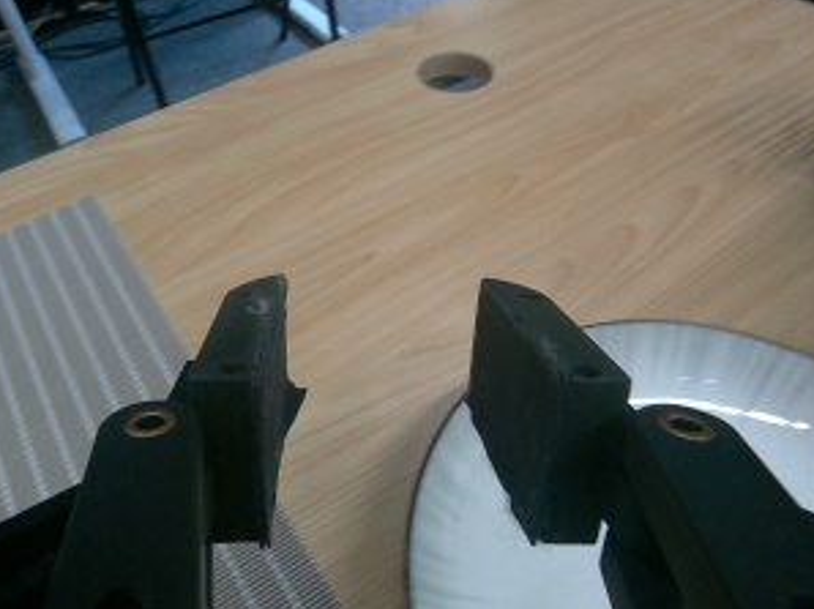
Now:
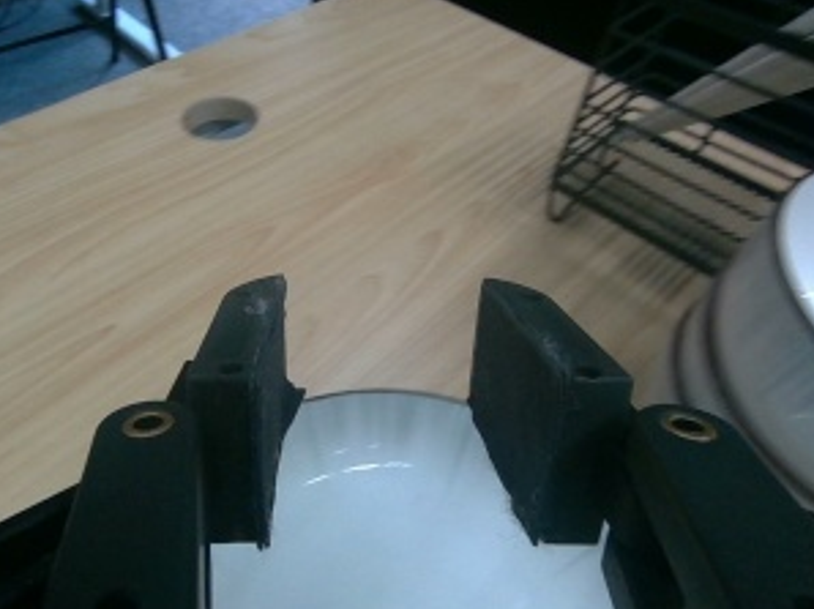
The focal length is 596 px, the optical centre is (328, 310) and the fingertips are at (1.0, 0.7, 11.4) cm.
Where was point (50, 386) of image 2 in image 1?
[322, 301]
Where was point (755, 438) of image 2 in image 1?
out of view
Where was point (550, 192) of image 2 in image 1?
out of view
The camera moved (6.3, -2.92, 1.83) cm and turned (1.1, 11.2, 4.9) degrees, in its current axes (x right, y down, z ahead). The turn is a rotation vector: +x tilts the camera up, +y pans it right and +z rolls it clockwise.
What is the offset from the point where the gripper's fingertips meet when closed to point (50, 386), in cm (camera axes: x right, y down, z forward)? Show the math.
In image 1: (322, 301)
Lens distortion: small
Without the rotation = (322, 301) rotated by (-1.1, -11.2, -4.9) degrees = (204, 318)
Disparity in x = 204 - 50 = 154 px
Pixels from centre = 204 - 328 = -124 px
Depth = (focal length × move right - pixels from centre × move ahead) / disparity = (596 × 6.3 - (-124) × 1.83) / 154 = (3754.8 - (-226.92)) / 154 = 3981.72 / 154 = 25.9 cm
Right of the camera = (x - centre x) × depth / focal length = (50 - 328) × 25.9 / 596 = -12.1 cm
Down from the camera = (y - centre y) × depth / focal length = (386 - 310) × 25.9 / 596 = 3.3 cm
Offset = (right, down, depth) - fingertips = (-12.1, 3.3, 25.9) - (1.0, 0.7, 11.4) = (-13.1, 2.6, 14.5) cm
If I closed now, would that point be between the fingertips? no
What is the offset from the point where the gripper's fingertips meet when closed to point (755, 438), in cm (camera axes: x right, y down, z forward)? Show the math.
In image 1: out of view, so can't triangulate
Estimated depth ≈ 16.1 cm
Right of the camera ≈ 11.7 cm
Down from the camera ≈ 3.5 cm
Offset = (right, down, depth) - fingertips = (11.7, 3.5, 16.1) - (1.0, 0.7, 11.4) = (10.7, 2.8, 4.7) cm
If I closed now, would that point be between the fingertips? no
